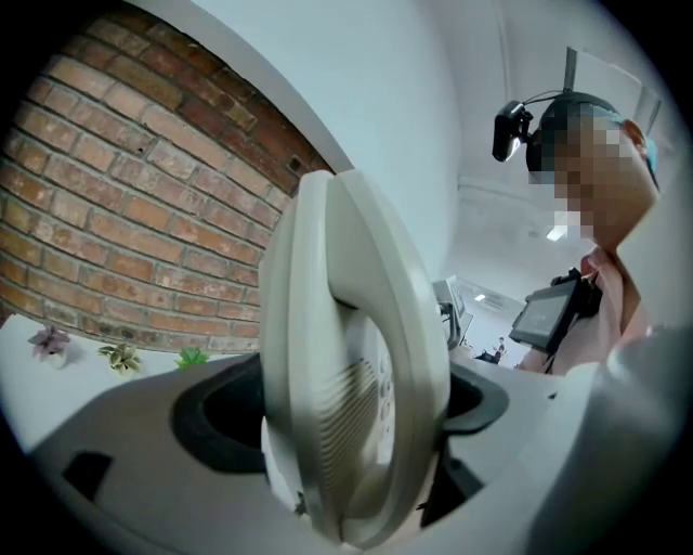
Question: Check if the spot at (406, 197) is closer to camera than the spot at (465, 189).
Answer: yes

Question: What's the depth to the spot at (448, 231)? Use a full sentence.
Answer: The camera is separated from the spot at (448, 231) by 6.4 ft.

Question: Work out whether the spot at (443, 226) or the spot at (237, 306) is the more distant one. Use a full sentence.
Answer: Of the two, the spot at (443, 226) and the spot at (237, 306), the farther is the spot at (443, 226).

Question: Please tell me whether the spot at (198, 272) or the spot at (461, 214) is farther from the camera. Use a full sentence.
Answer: Of the two, the spot at (198, 272) and the spot at (461, 214), the farther is the spot at (461, 214).

